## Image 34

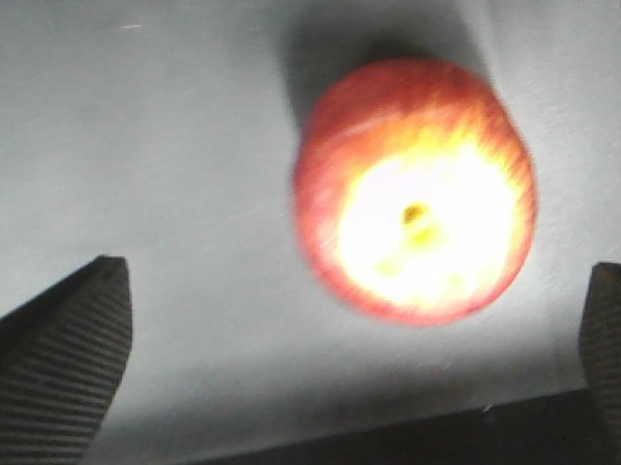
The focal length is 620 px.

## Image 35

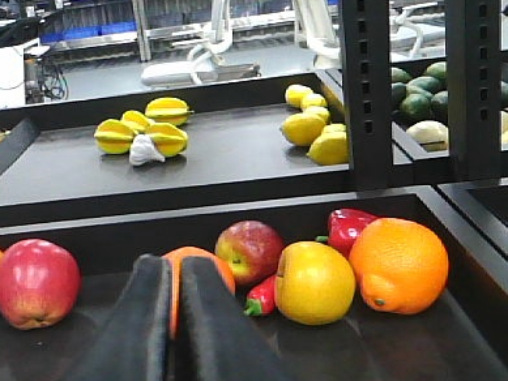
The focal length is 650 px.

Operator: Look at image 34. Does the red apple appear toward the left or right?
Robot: Right.
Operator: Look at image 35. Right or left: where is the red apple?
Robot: Left.
